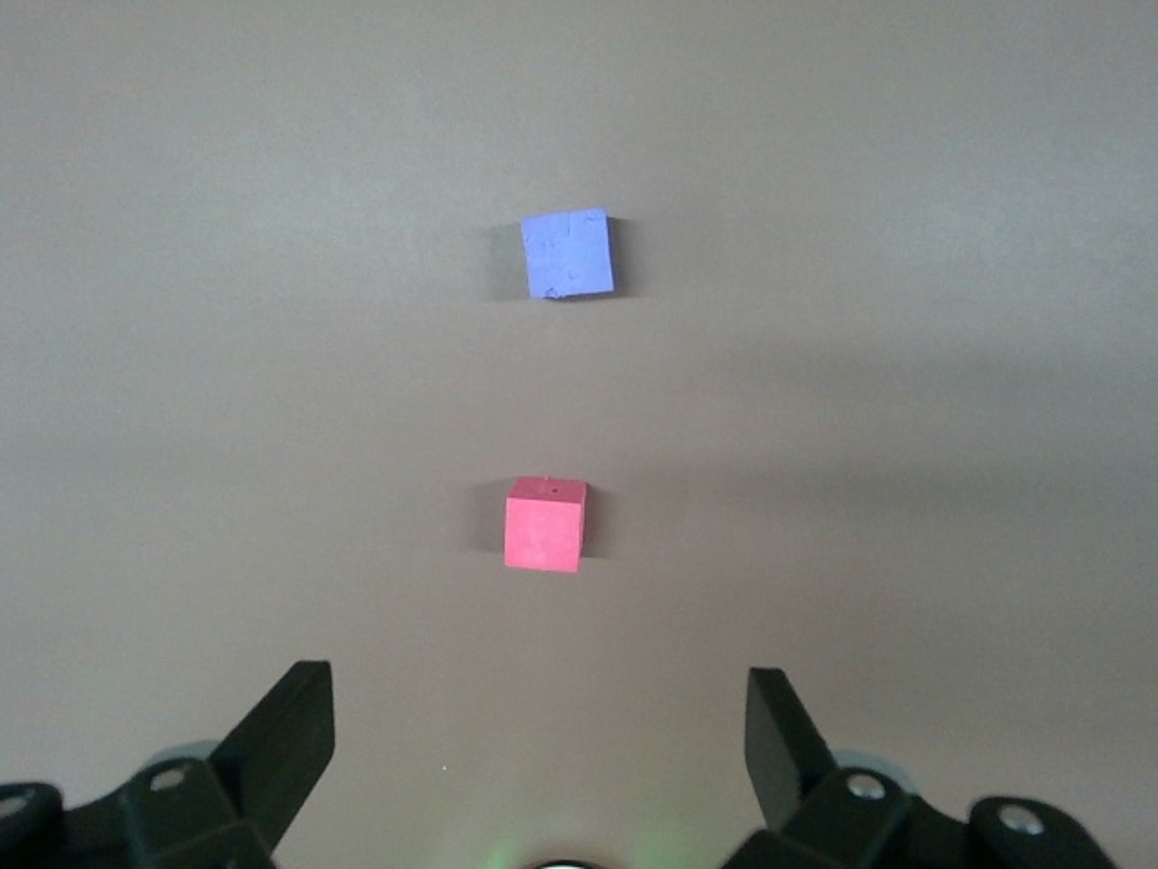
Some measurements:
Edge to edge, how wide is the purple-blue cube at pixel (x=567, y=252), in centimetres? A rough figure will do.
6 cm
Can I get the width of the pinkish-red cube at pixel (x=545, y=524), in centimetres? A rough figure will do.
6 cm
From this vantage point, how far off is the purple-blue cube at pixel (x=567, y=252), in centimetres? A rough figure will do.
51 cm
